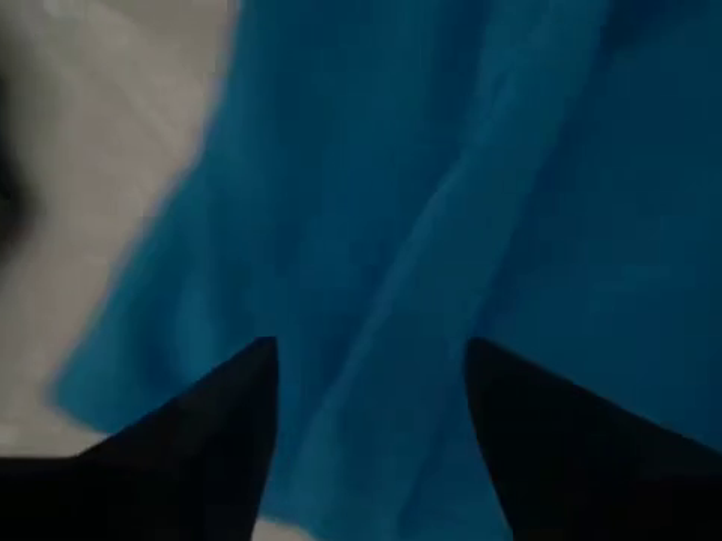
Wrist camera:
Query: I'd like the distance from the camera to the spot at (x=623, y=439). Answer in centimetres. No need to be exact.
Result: 6
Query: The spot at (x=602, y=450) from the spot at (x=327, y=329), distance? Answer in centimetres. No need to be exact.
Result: 11
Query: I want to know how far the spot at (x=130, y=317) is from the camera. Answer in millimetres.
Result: 188
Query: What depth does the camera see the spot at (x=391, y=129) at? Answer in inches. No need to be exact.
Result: 6
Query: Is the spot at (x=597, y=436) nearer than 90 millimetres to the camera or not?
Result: yes
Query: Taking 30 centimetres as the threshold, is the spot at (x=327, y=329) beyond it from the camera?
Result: no
